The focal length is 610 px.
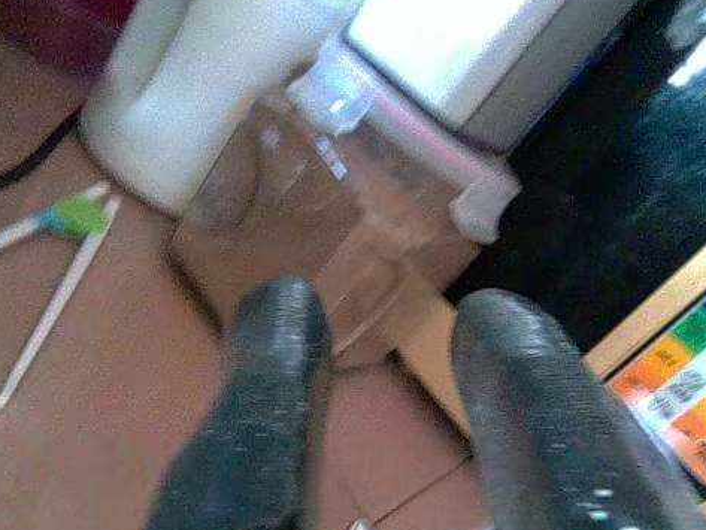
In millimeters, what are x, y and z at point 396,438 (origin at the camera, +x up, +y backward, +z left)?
(-96, -332, -24)

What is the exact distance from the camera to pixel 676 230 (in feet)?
0.950

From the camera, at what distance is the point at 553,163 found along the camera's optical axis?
1.061ft

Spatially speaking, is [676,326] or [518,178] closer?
[676,326]

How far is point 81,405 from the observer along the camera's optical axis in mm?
224

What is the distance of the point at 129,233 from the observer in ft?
1.051

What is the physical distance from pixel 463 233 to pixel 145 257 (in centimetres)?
16.2

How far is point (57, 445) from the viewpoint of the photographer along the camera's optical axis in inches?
8.10

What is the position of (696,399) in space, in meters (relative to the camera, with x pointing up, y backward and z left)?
(-0.064, -0.285, -0.164)

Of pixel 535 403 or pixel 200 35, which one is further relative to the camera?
pixel 200 35

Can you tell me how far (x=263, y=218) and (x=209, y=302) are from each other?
54 millimetres

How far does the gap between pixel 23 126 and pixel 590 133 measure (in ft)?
0.990

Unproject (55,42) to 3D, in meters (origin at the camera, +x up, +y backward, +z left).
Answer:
(0.142, -0.389, 0.189)

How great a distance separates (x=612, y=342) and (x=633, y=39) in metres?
0.153

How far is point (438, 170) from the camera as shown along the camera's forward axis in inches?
10.43

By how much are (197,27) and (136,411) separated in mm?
193

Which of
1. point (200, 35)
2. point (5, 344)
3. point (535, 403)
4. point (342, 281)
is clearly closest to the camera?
point (535, 403)

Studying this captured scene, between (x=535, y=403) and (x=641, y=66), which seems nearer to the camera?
(x=535, y=403)

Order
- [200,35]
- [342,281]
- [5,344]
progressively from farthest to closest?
[200,35], [342,281], [5,344]

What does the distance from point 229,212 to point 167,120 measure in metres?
0.075

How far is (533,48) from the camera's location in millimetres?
270

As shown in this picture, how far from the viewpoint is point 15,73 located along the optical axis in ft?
1.200

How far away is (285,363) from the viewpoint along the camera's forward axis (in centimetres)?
7.2
